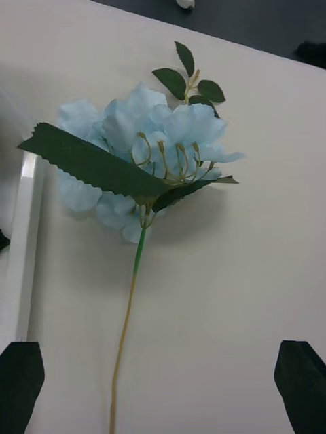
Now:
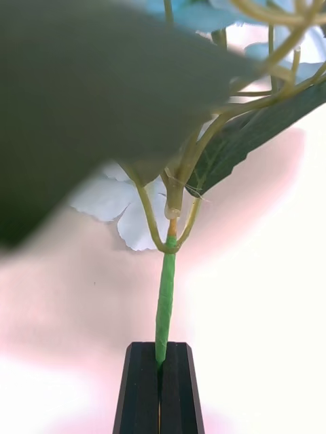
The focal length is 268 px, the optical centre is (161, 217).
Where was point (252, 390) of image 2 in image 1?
[216, 305]
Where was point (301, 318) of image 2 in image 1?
[231, 262]
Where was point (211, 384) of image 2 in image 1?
[193, 304]
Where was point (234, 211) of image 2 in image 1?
[182, 214]
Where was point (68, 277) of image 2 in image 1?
[110, 259]
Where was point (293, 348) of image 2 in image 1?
[232, 279]
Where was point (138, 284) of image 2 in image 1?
[143, 257]
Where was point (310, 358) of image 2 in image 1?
[243, 283]
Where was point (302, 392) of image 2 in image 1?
[244, 303]
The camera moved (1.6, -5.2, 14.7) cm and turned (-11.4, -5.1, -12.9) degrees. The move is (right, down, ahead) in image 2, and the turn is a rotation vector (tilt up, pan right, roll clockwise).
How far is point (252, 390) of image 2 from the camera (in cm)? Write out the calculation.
Same point in image 1: (216, 305)
Lens distortion: too large to triangulate
Depth ≈ 15.9 cm
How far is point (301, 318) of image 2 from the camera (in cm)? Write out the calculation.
Same point in image 1: (231, 262)
Lens distortion: small
With the camera's turn undone = (231, 262) rotated by (11.4, 5.1, 12.9) degrees = (249, 226)
Shift in y = 226 - 318 = -92 px
Pixels from centre = 226 - 217 = 9 px
Depth = (focal length · move down - pixels from centre · move ahead) / shift = (268 · (-5.2) - 9 · 14.7) / (-92) = (-1393.6 - 132.3) / (-92) = -1525.9 / (-92) = 16.6 cm
